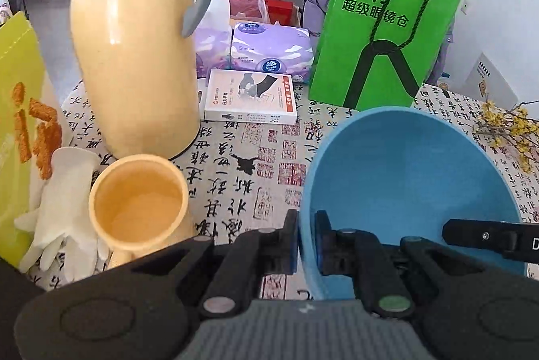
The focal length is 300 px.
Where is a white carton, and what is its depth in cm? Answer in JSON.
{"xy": [237, 94], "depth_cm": 42.3}
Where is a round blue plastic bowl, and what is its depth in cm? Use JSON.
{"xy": [392, 172], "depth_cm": 20.3}
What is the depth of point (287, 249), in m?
0.098
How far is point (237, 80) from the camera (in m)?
0.443
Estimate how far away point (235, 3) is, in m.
1.150
